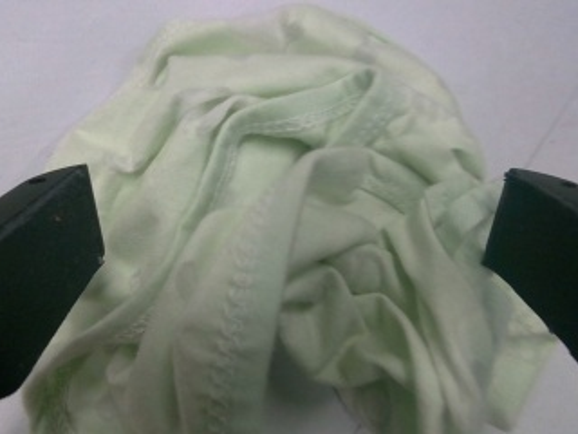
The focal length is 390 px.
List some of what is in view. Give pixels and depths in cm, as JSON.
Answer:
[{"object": "garment", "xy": [291, 245], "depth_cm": 7.9}]

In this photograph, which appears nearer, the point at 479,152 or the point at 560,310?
the point at 560,310

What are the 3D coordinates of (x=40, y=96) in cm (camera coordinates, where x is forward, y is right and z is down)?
(12.4, -8.3, -4.0)

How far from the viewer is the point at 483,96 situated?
15.9 centimetres

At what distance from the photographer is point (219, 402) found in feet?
0.21

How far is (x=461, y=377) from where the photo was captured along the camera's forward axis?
87mm

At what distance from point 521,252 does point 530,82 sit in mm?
119

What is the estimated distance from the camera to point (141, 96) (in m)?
0.11

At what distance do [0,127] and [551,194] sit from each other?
150 millimetres

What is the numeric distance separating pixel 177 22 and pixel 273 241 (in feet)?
0.28

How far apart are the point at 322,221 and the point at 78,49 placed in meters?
0.11

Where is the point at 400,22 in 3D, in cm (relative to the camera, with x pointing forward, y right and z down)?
(15.8, 4.4, -7.8)

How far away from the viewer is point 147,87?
113mm

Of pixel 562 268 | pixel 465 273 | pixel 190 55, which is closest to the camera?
pixel 562 268

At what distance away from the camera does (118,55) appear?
0.13 metres

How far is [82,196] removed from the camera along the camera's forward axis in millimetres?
77

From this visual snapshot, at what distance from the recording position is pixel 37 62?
0.414 ft

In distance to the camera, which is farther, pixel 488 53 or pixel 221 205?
pixel 488 53
